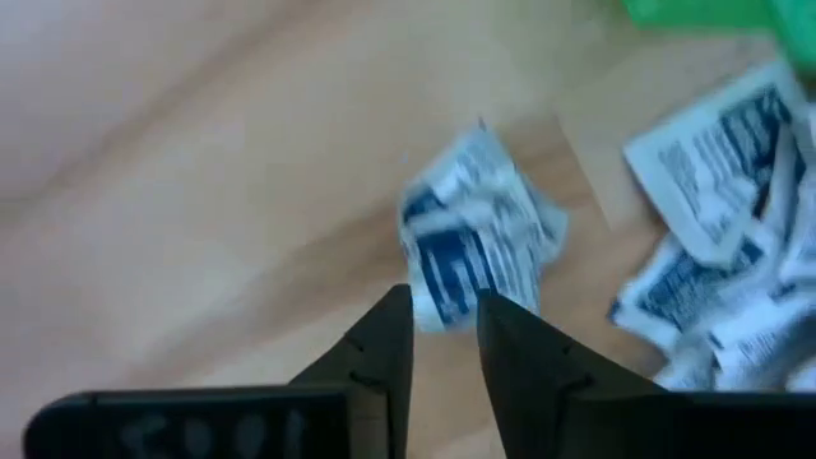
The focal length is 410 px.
If the blue-and-white pad packet located at column 482, row 227 and the stray packet located at column 701, row 161 traded places in a tray, with the blue-and-white pad packet located at column 482, row 227 moving to where the stray packet located at column 701, row 161 is, which way in the image would the blue-and-white pad packet located at column 482, row 227 move, left or right? -> right
Is the horizontal gap from the stray packet located at column 701, row 161 to the left edge bigger than half the image width? -> yes
